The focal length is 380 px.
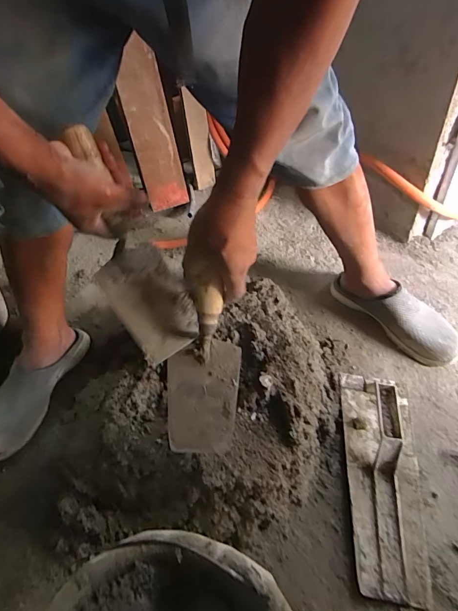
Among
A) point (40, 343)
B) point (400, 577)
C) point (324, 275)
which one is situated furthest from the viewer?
point (324, 275)

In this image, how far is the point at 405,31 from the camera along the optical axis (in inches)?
24.35

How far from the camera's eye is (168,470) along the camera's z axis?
52.8 centimetres

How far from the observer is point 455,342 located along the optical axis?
2.170 ft

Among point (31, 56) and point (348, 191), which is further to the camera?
point (348, 191)

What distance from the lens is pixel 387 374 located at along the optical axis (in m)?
0.681

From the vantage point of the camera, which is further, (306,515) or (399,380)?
(399,380)

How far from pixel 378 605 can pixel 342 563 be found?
5.3 cm

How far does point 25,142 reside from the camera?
1.173 feet

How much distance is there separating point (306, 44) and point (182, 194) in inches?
29.63

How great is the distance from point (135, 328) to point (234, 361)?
13.7 centimetres

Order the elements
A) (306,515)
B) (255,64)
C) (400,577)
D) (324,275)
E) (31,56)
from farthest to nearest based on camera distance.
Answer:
(324,275) → (306,515) → (400,577) → (31,56) → (255,64)

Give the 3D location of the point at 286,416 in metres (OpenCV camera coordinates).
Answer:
(0.085, 0.161, 0.571)

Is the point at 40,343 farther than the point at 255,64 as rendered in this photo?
Yes

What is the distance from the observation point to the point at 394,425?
1.858 ft

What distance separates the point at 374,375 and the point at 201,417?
1.117ft

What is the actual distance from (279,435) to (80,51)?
55.9 centimetres

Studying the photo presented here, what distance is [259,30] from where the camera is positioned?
318 millimetres

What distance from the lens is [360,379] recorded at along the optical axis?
66.5 centimetres

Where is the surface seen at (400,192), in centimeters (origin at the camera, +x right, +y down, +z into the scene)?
(37.0, -24.4, 81.1)

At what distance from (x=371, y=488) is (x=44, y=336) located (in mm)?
566

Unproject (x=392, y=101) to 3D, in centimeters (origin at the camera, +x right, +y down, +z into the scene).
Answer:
(31.0, -38.7, 70.1)

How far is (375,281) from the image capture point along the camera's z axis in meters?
0.680
